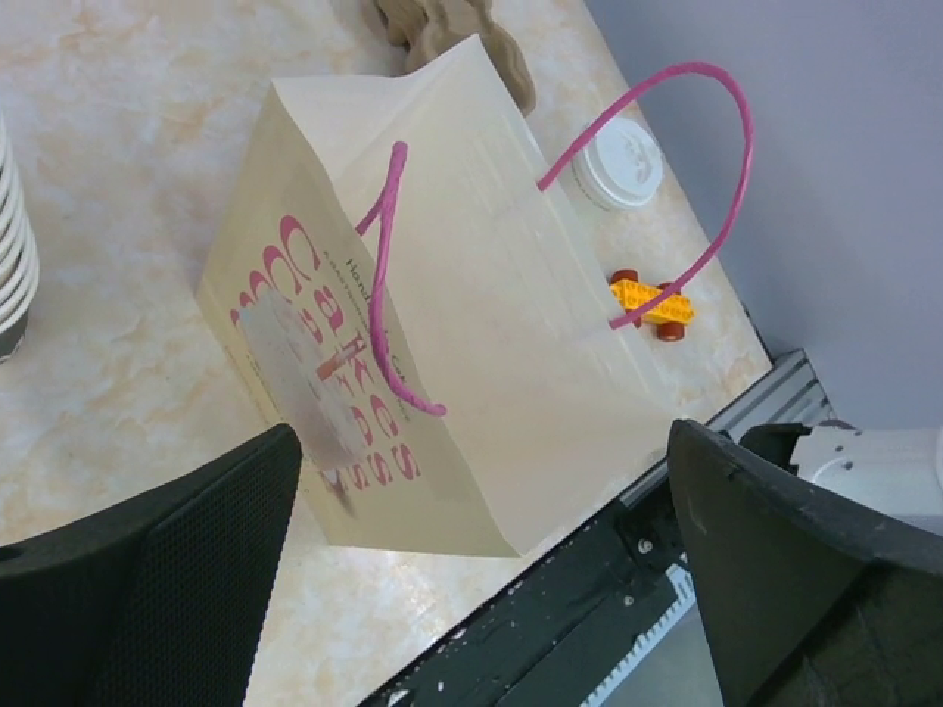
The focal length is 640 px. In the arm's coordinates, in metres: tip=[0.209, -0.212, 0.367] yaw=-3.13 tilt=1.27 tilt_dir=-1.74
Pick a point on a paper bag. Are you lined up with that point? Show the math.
Paper bag: at (461, 482)
Spot straight below the gripper: (228, 537)
Error right in the picture ≈ 0.045 m
Error up in the picture ≈ 0.005 m
Picture right, in the arm's axes = (cos(yaw), sin(yaw)) = (cos(-3.13), sin(-3.13)) = (-1.000, -0.012)
Picture up, in the arm's axes = (-sin(yaw), cos(yaw)) = (0.012, -1.000)
Move = error right × picture right + error up × picture up = 0.045 × (-1.000, -0.012) + 0.005 × (0.012, -1.000) = (-0.045, -0.006) m
New position = tip + move = (0.209, -0.212) + (-0.045, -0.006) = (0.164, -0.218) m
Length of the move = √((-0.045)² + (-0.006)²) = 0.045 m
Lined up (within 0.02 m)? 0.045 ≥ 0.02, so no
